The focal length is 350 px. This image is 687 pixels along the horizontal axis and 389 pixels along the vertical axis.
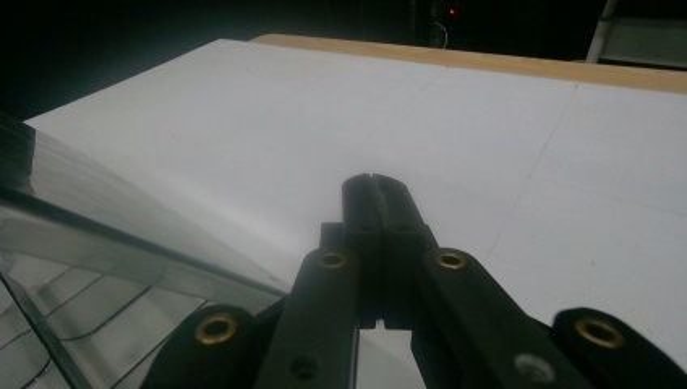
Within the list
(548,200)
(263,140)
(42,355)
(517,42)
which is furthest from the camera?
(517,42)

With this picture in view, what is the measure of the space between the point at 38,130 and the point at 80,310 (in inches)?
12.17

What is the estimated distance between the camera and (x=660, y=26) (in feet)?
4.023

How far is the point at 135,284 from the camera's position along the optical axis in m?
0.195

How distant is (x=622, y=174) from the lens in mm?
213

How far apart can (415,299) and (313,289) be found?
0.023 m

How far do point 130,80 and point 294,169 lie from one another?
0.363 m

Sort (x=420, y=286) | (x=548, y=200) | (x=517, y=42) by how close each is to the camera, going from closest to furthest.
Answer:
1. (x=420, y=286)
2. (x=548, y=200)
3. (x=517, y=42)

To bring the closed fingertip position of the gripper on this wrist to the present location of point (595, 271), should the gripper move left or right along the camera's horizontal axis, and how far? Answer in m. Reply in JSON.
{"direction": "right", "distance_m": 0.110}

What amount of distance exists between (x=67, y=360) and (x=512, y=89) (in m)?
0.363

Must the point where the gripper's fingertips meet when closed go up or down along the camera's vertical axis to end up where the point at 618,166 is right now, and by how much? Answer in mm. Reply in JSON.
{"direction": "up", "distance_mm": 24}

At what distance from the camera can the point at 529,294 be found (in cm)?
16.1

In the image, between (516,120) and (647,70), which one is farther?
(647,70)

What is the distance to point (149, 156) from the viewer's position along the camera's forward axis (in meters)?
0.305

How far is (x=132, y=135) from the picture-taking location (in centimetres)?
34.4

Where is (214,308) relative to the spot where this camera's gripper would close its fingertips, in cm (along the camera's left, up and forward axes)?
(3.1, -1.4, -5.1)

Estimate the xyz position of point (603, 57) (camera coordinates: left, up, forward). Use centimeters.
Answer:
(-102.2, 53.6, 137.0)

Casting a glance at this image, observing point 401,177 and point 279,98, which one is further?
point 279,98

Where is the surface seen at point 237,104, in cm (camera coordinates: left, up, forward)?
(11.0, 9.3, 36.6)

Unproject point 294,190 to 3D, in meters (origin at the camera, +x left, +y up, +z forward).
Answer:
(0.034, 0.003, 0.244)

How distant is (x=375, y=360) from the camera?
146 millimetres

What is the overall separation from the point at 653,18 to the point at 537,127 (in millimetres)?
1458

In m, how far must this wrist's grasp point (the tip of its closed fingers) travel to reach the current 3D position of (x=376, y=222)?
0.030

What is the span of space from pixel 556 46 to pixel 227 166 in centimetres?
153.9

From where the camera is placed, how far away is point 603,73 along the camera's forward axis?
0.344 m

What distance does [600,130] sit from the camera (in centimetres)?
25.1

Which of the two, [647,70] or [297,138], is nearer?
[297,138]
